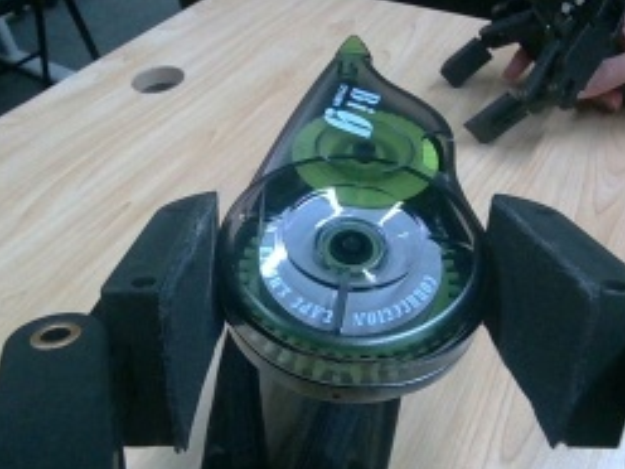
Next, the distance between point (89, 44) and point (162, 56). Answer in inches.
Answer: 40.9 inches
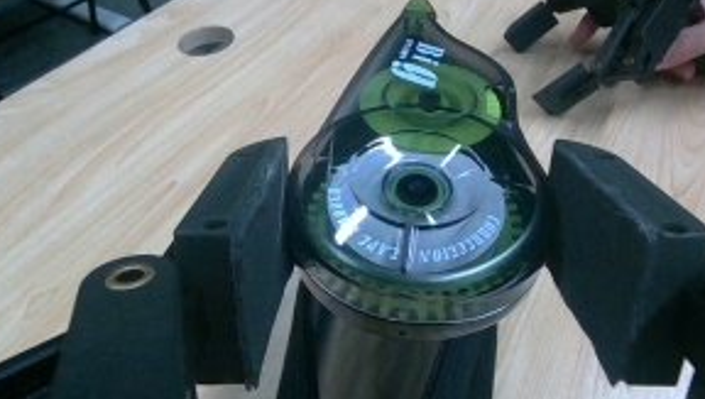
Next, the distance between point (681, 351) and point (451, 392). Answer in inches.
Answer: 4.6 inches
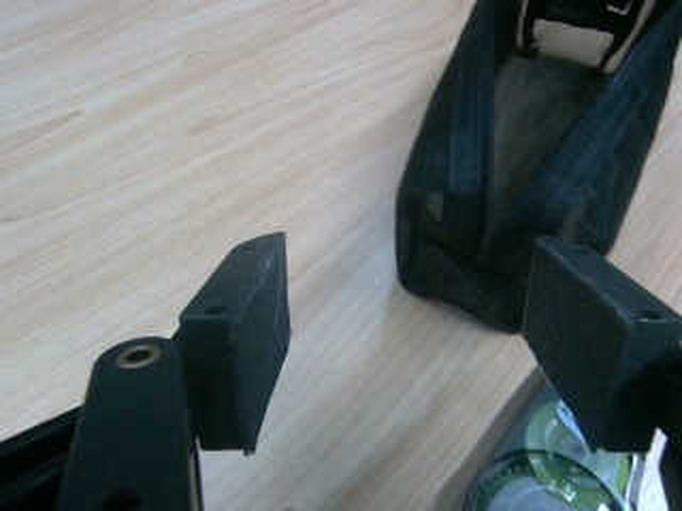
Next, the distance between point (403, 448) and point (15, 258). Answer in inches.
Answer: 6.8 inches
